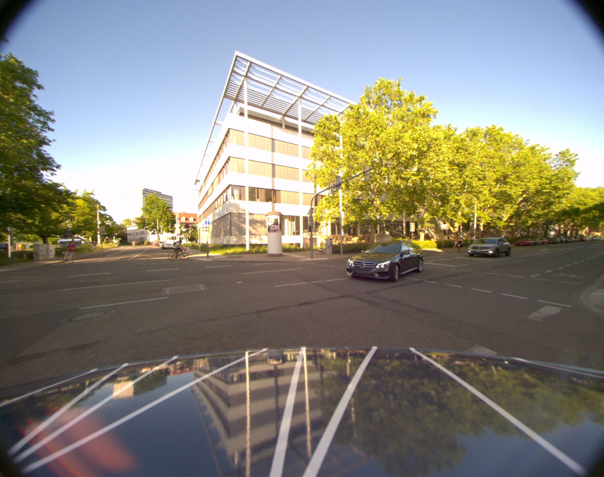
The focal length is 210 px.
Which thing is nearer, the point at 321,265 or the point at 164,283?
the point at 164,283

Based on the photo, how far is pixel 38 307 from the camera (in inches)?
219

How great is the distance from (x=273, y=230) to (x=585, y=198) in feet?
282

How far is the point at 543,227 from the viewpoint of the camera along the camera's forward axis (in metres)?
62.8

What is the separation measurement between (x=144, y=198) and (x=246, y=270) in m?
86.6

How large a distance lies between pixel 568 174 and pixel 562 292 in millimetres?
45104

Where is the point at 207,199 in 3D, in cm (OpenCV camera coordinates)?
(-2230, -960, 4966)

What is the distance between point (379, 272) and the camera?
303 inches

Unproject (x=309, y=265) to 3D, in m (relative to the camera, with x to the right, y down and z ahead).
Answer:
(0.40, 1.62, 14.06)

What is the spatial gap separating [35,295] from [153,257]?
52.8ft

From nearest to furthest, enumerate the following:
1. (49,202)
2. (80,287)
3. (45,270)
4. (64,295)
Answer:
(64,295), (80,287), (45,270), (49,202)

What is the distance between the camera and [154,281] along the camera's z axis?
29.9 feet

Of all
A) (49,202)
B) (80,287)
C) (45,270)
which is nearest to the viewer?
(80,287)

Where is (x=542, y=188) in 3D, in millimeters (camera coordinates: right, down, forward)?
(44778, -9902, 39731)

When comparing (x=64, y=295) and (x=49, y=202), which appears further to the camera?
(x=49, y=202)

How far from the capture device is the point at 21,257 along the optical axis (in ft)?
61.1

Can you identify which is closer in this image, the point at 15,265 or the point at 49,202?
the point at 15,265

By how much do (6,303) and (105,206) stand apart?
88.5 meters

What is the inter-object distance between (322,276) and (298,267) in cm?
367

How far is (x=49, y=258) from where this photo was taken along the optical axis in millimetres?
20341

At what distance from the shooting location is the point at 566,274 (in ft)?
33.5

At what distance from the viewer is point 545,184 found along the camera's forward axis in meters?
35.7

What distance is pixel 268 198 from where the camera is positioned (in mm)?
35836
